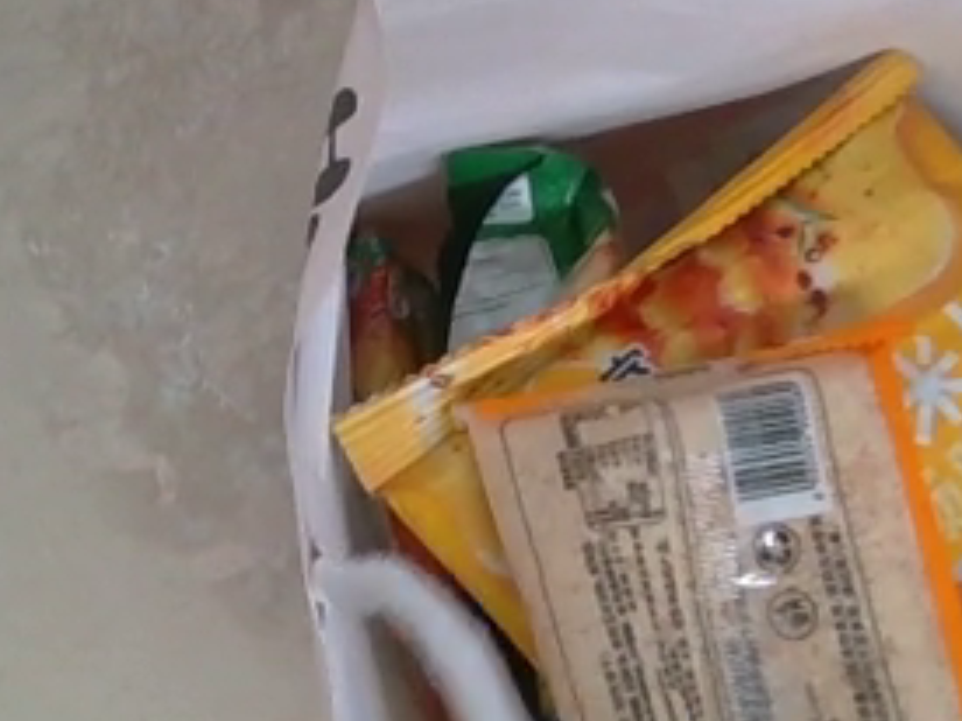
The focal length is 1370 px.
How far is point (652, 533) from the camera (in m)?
0.220
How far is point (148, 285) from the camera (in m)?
0.405
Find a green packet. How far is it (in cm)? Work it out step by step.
Pixel: (533, 215)
Edges: (445, 250), (612, 232)
Span in the image = √((612 - 445)² + (250 - 232)²) = 168 px
Physical span ≈ 3.2 cm
Distance = focal length · physical span / span in the image = 1370 · 3.2 / 168 = 26.1 cm
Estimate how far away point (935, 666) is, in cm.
22.2
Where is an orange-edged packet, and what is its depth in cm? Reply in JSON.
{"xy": [729, 558], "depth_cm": 22.2}
